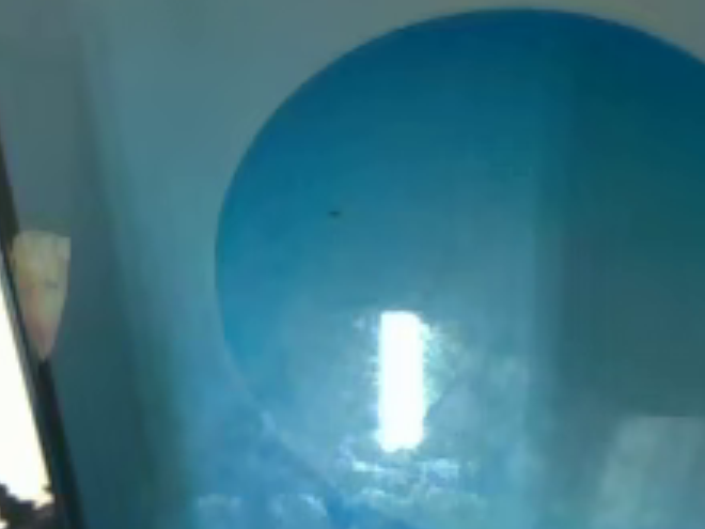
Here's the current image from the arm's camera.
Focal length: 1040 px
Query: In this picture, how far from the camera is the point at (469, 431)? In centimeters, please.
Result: 8.5 cm
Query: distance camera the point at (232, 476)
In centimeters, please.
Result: 9.0 cm
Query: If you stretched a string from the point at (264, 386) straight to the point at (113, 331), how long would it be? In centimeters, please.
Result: 1.2 cm
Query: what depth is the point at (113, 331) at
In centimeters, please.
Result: 8.5 cm
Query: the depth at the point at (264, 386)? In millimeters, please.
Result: 86 mm
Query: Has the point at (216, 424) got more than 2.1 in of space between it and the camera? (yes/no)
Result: yes
